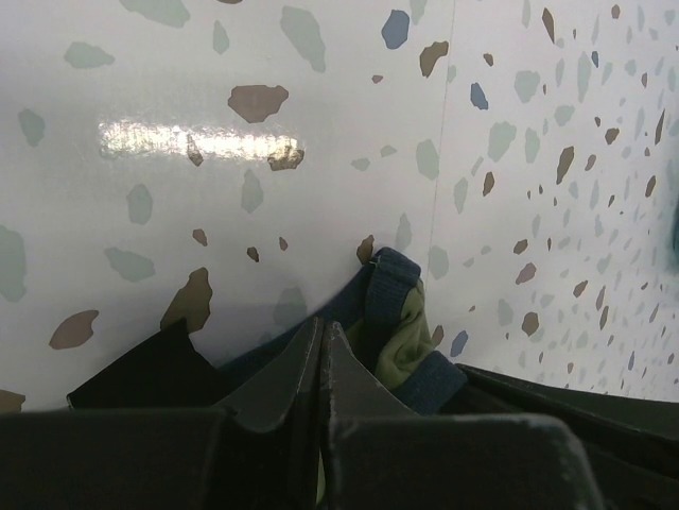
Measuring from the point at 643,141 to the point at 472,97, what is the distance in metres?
0.20

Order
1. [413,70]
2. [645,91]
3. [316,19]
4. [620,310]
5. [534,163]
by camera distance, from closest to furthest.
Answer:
1. [316,19]
2. [413,70]
3. [534,163]
4. [645,91]
5. [620,310]

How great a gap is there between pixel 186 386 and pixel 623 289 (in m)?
0.36

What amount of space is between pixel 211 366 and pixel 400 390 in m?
0.07

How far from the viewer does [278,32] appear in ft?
0.44

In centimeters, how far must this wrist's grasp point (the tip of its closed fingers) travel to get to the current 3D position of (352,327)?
2.7

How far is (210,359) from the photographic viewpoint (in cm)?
14.4

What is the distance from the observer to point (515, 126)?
214 mm

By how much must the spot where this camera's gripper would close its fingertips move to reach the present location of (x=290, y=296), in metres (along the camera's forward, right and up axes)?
(0.009, -0.013, 0.010)

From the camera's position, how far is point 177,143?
0.12 m

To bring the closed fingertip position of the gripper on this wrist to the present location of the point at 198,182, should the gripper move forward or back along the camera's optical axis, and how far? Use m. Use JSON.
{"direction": "back", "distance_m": 0.020}

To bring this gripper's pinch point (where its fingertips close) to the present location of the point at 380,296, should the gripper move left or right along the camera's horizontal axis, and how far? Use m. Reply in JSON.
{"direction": "right", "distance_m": 0.021}

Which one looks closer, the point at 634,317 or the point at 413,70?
the point at 413,70

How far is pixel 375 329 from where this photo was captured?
0.540 ft

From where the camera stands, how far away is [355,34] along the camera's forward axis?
14.9 centimetres

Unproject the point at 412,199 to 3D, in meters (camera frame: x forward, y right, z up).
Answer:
(0.183, 0.029, 0.026)

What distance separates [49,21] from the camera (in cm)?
10.0

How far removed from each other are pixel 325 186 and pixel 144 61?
7.0 cm

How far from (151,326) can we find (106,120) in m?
0.06

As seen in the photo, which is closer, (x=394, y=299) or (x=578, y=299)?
(x=394, y=299)

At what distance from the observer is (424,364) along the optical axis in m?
0.16

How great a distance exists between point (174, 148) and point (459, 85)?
5.03 inches

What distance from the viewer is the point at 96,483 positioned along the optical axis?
30 millimetres

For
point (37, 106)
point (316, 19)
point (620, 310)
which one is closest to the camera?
point (37, 106)

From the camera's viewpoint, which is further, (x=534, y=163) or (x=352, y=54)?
(x=534, y=163)

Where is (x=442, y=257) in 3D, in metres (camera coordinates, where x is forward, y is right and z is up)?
(0.203, 0.047, 0.000)

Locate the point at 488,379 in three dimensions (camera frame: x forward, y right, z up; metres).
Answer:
(0.162, 0.056, -0.048)
